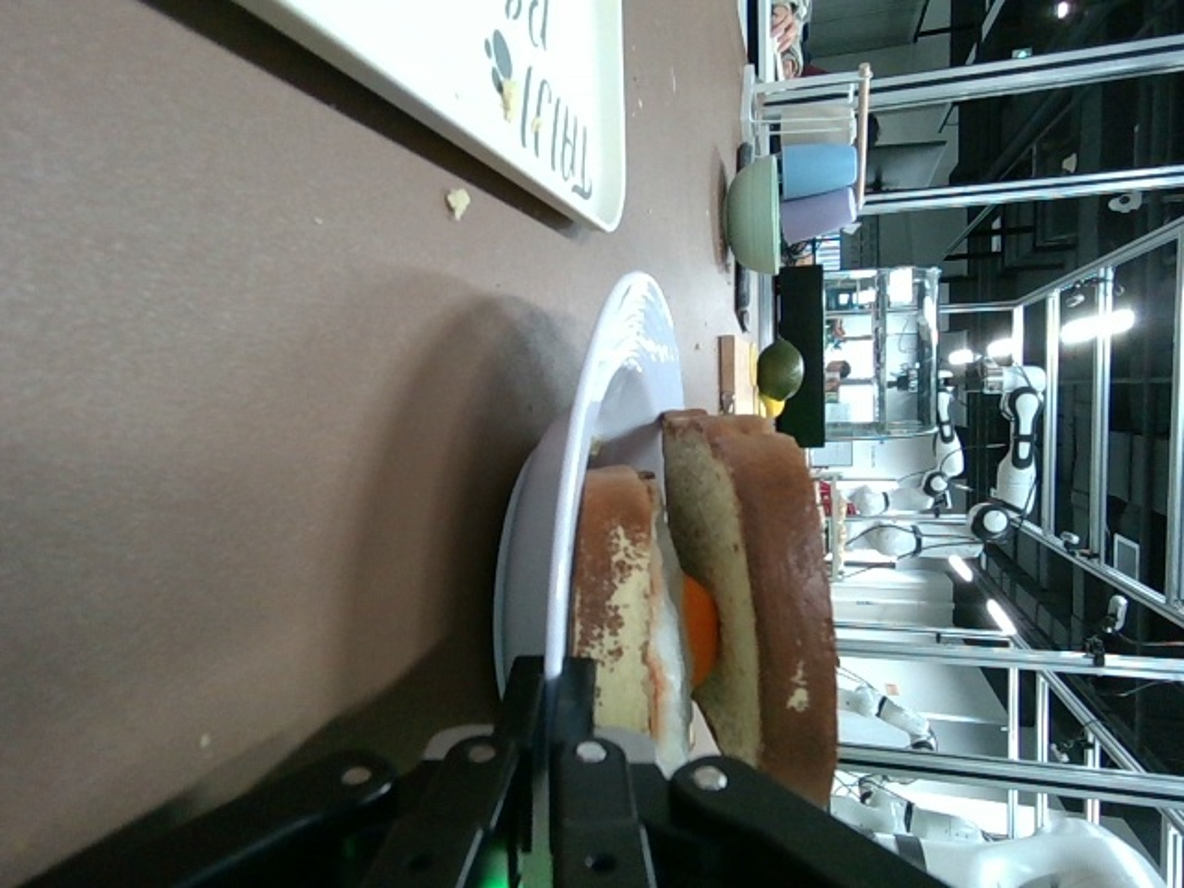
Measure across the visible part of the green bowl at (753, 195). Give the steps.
True span ≈ 11.6 cm
Edge pixels: (752, 163), (752, 269)
Span in the image = 269 - 163 = 106 px
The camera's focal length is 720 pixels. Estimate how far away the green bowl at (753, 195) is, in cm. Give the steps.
Distance from the camera = focal length * true span / span in the image = 720 * 11.6 / 106 = 78.8 cm
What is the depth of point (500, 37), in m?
0.22
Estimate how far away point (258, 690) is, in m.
0.12
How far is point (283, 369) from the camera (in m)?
0.13
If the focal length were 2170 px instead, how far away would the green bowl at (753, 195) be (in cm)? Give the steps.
Distance from the camera = focal length * true span / span in the image = 2170 * 11.6 / 106 = 237.5 cm
